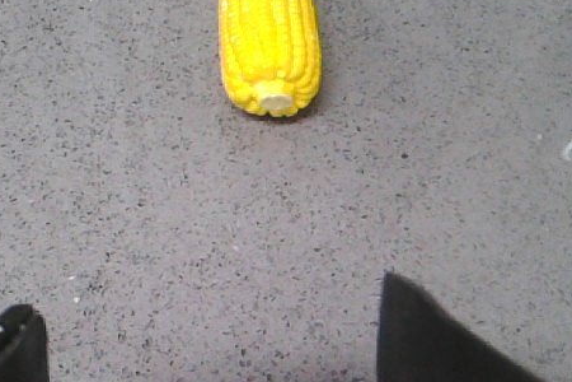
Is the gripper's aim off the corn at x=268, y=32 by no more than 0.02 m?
No.
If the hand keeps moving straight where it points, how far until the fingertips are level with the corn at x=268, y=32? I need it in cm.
21.5 cm.
